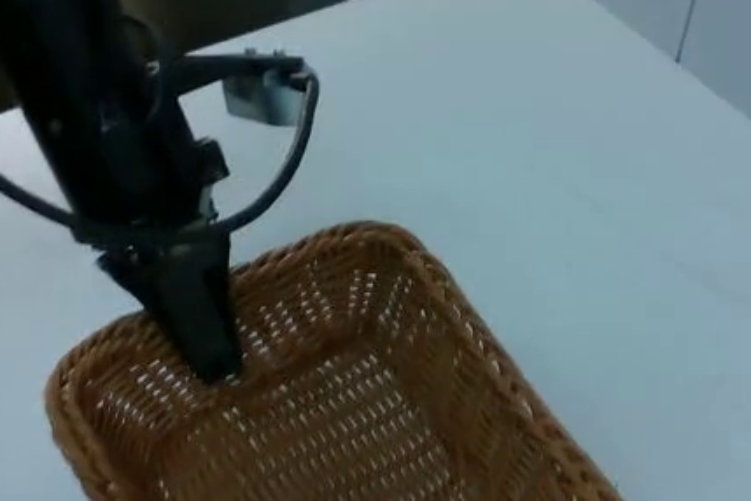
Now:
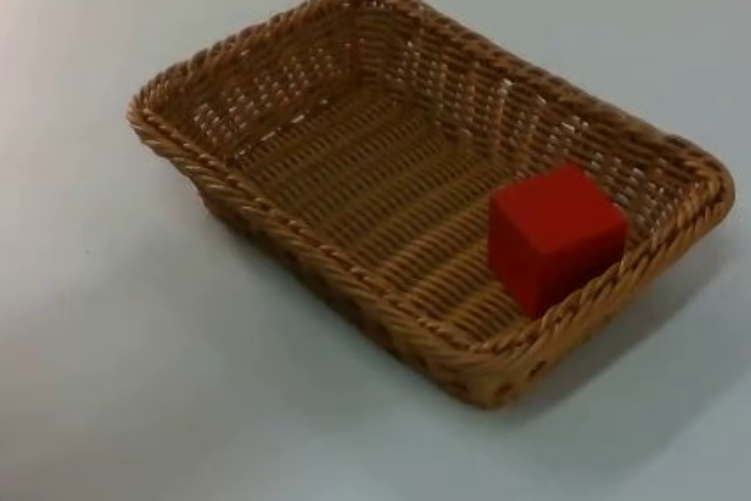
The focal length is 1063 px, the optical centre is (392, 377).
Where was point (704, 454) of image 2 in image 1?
out of view
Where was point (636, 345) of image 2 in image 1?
out of view
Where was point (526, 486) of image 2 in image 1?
out of view
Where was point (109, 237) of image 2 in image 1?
out of view
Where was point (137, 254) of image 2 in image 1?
out of view
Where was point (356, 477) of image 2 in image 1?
out of view
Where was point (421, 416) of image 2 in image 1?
out of view
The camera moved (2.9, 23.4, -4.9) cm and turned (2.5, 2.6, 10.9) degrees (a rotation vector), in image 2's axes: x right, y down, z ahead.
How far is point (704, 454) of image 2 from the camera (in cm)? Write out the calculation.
In image 1: out of view, so can't triangulate
Depth ≈ 47.9 cm
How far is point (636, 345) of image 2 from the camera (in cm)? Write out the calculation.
In image 1: out of view, so can't triangulate
Depth ≈ 52.6 cm
